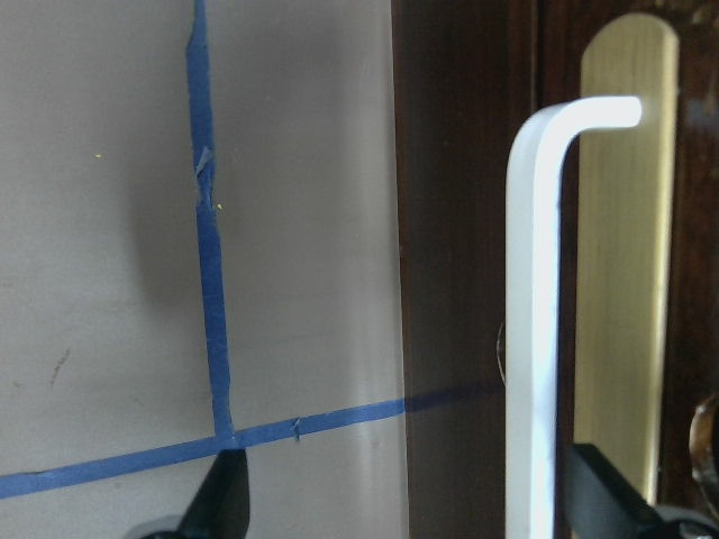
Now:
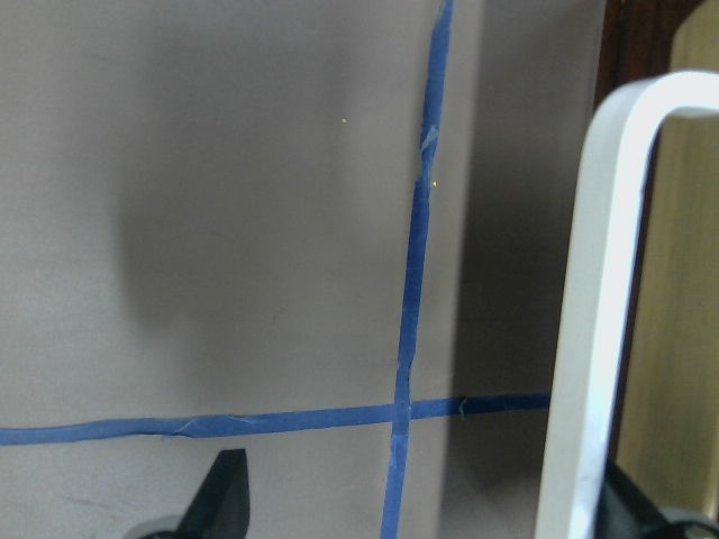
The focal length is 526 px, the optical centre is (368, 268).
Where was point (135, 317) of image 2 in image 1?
out of view
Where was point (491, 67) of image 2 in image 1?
[263, 78]
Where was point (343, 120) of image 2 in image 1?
[95, 153]
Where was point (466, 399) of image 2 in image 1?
[300, 419]
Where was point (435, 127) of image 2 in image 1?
[208, 147]
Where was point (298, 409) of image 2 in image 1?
[103, 455]
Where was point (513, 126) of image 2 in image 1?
[302, 135]
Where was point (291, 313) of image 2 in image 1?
[74, 360]
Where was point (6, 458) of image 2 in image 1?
out of view
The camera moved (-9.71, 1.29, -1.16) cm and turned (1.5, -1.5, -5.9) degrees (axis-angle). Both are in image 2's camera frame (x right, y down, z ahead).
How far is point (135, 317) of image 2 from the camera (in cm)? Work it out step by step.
Match in image 1: out of view, so can't triangulate
Estimated depth ≈ 23.6 cm
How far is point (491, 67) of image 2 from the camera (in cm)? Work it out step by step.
Match in image 1: (263, 78)
Lens distortion: small
With the camera's turn undone = (263, 78) rotated by (-1.5, 1.5, 5.9) degrees = (297, 85)
Disparity in x = 297 - 491 = -194 px
Pixels from centre = 297 - 368 = -71 px
Depth = (focal length * move right - pixels from centre * move ahead) / disparity = (526 * (-9.71) - (-71) * (-1.16)) / (-194) = (-5107.46 - 82.36) / (-194) = -5189.82 / (-194) = 26.8 cm
